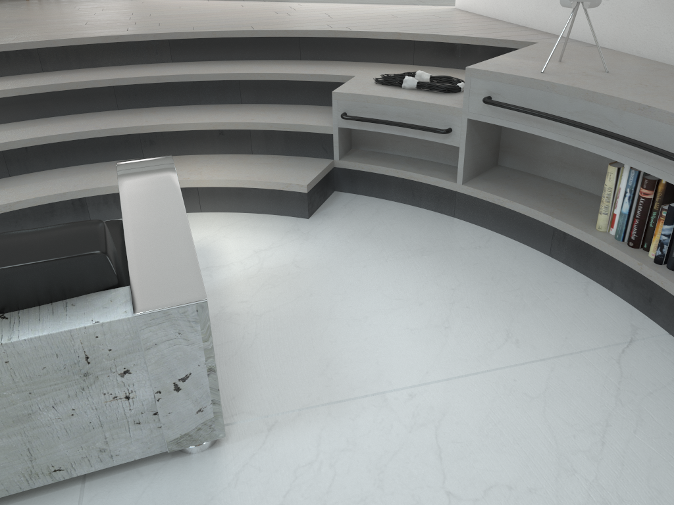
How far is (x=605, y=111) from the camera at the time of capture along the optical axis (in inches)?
79.0

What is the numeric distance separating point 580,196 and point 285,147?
1434 millimetres

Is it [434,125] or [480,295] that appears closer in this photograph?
[480,295]

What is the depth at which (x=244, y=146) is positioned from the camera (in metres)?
3.04

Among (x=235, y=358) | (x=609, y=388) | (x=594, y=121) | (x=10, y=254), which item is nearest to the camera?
(x=10, y=254)

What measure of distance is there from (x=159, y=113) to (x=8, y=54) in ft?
3.05

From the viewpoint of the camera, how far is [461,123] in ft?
8.28

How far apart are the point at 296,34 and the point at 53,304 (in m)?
2.60

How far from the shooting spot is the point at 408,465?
1.49 m

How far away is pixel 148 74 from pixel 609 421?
2.80 m

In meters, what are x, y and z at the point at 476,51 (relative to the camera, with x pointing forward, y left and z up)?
(3.08, -0.74, 0.97)

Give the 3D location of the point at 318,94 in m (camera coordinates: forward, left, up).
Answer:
(3.20, 0.10, 0.77)

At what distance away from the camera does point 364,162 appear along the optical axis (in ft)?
9.57

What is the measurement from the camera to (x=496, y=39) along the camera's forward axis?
9.82 feet

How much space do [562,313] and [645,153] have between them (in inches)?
23.7

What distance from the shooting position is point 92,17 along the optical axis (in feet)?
13.6

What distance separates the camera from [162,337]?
125 centimetres

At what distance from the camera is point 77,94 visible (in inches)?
124

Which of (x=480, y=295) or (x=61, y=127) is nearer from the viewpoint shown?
(x=480, y=295)

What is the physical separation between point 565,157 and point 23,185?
250 centimetres

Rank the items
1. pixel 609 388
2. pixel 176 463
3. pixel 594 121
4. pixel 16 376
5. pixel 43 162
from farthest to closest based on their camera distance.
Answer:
1. pixel 43 162
2. pixel 594 121
3. pixel 609 388
4. pixel 176 463
5. pixel 16 376

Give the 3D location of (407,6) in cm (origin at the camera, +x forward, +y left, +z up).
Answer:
(428, -52, 168)
